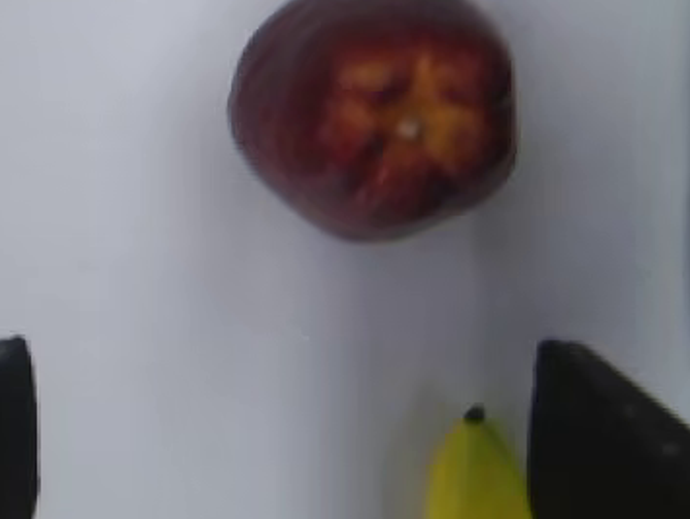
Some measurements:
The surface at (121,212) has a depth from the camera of 10.1 inches.
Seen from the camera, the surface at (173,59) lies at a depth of 9.8 inches.
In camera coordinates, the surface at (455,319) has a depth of 10.6 inches.
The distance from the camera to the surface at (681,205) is 10.6 inches.
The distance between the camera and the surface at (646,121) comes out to 10.3 inches.
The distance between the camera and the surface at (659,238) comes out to 10.6 inches.
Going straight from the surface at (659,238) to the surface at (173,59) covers 5.5 inches.
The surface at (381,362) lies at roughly 10.8 inches from the camera.
